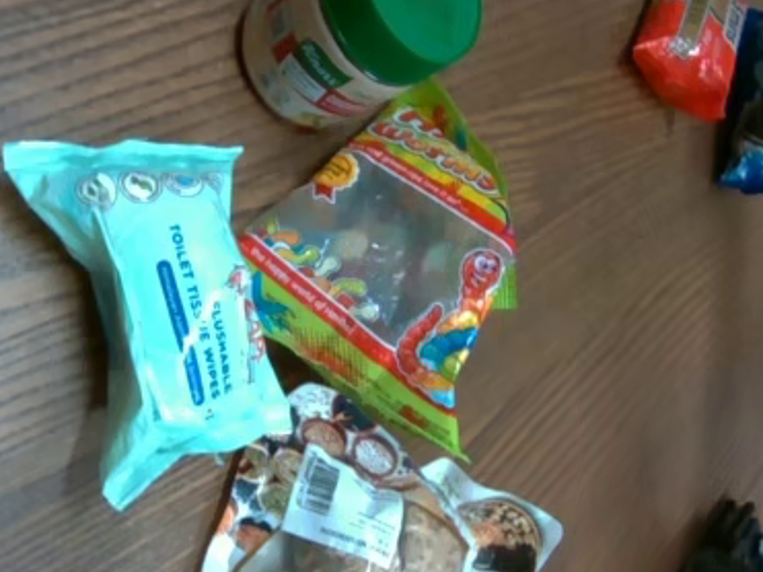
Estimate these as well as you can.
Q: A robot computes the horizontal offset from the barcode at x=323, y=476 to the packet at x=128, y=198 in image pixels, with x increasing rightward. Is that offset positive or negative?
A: Negative
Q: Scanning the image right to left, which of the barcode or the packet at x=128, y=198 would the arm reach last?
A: The packet
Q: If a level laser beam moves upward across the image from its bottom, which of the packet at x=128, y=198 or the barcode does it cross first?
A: The barcode
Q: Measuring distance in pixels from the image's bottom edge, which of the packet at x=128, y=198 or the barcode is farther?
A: The packet
